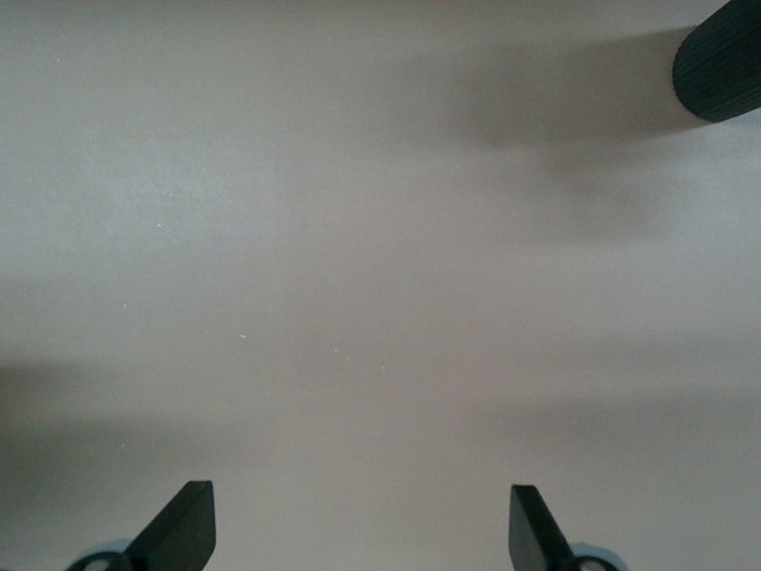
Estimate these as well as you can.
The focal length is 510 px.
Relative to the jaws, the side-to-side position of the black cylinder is 11.0 inches right.
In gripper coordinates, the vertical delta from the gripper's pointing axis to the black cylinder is 9.0 inches up.
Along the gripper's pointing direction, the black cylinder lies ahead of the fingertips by 9.5 inches.
